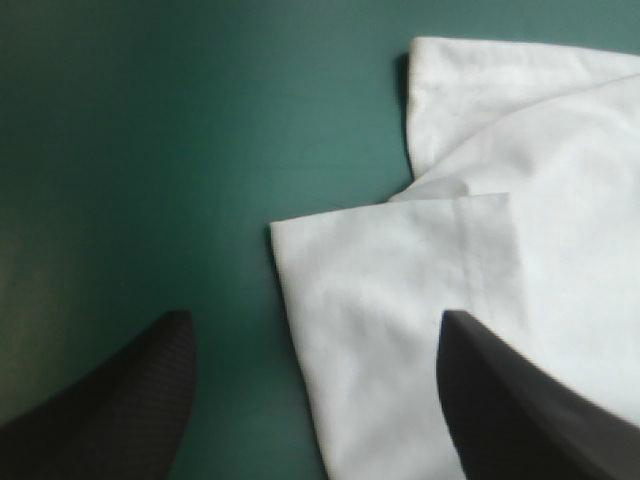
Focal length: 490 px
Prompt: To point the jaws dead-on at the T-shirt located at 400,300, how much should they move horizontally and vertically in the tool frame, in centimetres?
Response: right: 3.4 / down: 3.3

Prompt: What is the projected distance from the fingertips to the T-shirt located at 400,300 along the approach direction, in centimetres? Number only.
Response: 7.6

